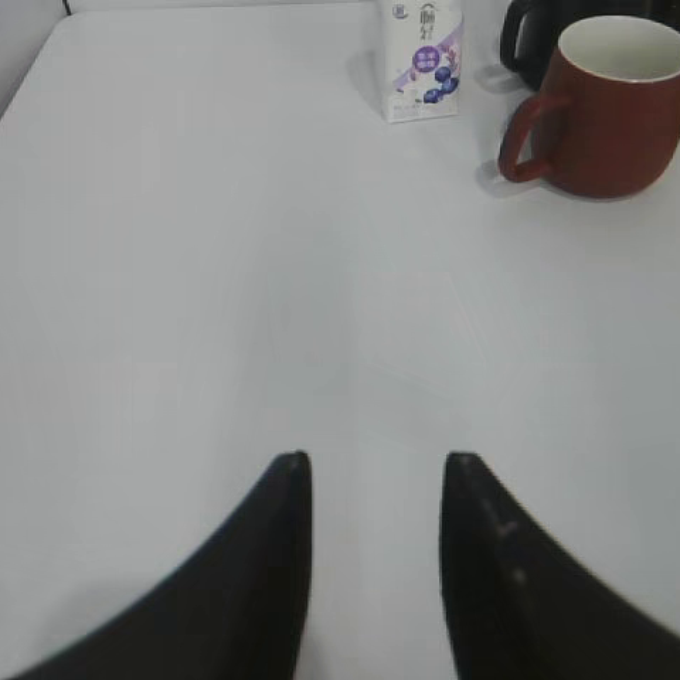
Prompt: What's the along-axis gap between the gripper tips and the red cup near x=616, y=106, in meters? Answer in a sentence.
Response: Projected onto the approach axis, the distance from the fingertips to the red cup near x=616, y=106 comes to 0.311 meters.

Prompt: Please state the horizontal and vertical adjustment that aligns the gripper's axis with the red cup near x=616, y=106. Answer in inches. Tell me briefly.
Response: You'd move 5.6 inches to the right and 1.6 inches up.

